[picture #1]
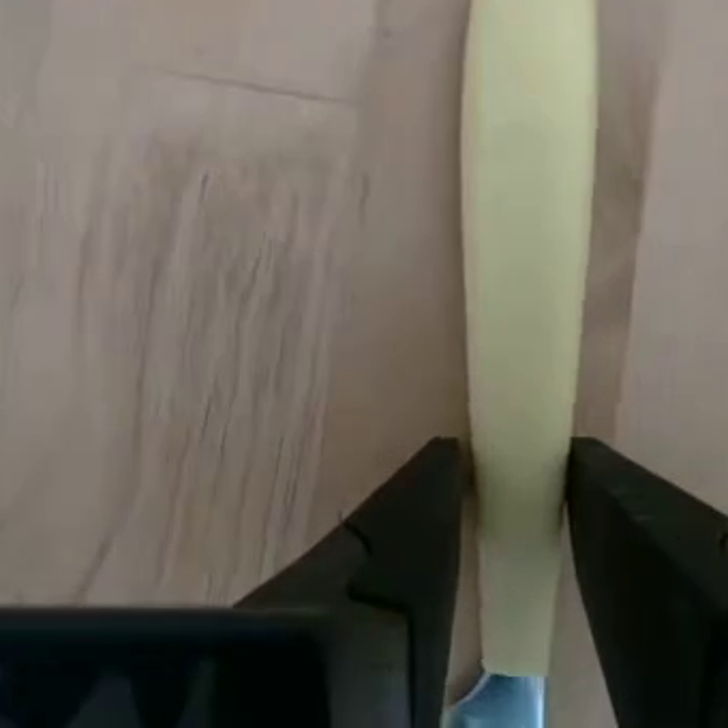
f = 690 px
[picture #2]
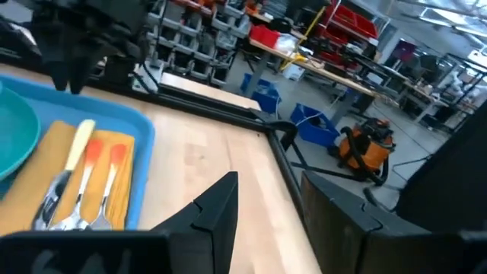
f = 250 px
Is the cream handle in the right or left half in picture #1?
right

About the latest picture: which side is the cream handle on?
left

